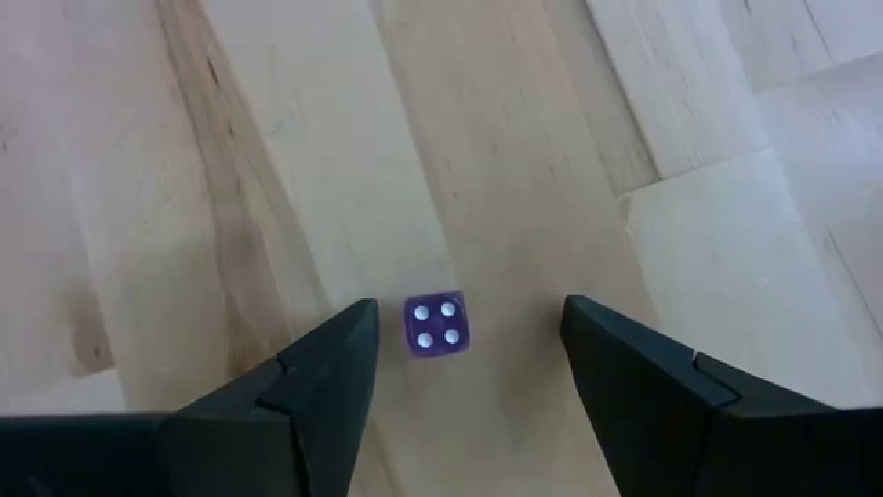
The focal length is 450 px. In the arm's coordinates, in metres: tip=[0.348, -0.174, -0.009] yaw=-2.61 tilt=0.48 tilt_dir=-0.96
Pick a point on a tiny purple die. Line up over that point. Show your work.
Tiny purple die: pixel (438, 325)
Where the gripper would land: (482, 323)
Gap right in the picture: about -0.010 m
Gap up in the picture: about 0.000 m
Picture right, in the arm's axes = (cos(yaw), sin(yaw)) = (cos(-2.61), sin(-2.61)) = (-0.862, -0.507)
Picture up, in the arm's axes = (-sin(yaw), cos(yaw)) = (0.507, -0.862)
Move = gap right * picture right + gap up * picture up = -0.010 * (-0.862, -0.507) + 0.000 * (0.507, -0.862) = (0.009, 0.005) m
Goal = tip + move = (0.348, -0.174) + (0.009, 0.005) = (0.357, -0.169) m
Length of the move = sqrt(0.009^2 + 0.005^2) = 0.010 m
Lined up before moving (within 0.02 m)? 0.010 < 0.02, so yes
